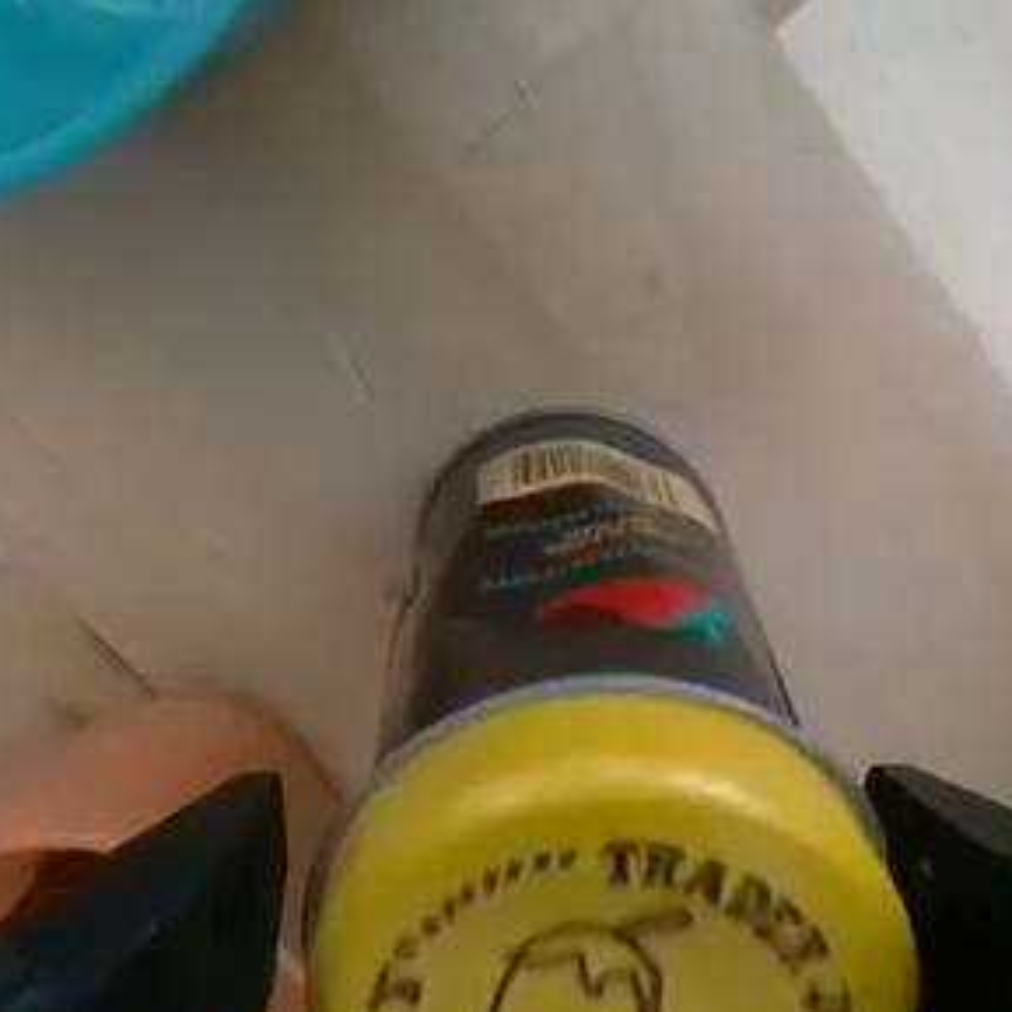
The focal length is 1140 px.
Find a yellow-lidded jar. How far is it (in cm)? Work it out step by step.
Pixel: (590, 870)
Opposite edges: (376, 772), (907, 914)
Span in the image = sqrt((907 - 376)^2 + (914 - 772)^2) = 550 px
True span ≈ 4.2 cm
Distance from the camera = focal length * true span / span in the image = 1140 * 4.2 / 550 = 8.7 cm
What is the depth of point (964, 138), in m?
0.158
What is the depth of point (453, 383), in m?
0.177
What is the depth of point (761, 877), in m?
0.081
